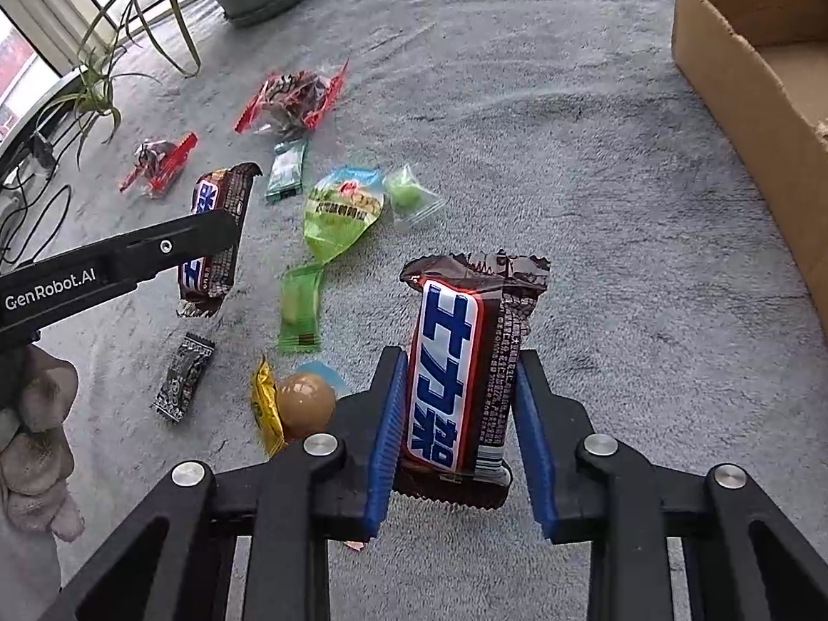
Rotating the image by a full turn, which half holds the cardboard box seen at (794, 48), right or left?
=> right
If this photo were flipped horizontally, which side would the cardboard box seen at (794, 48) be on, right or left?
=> left
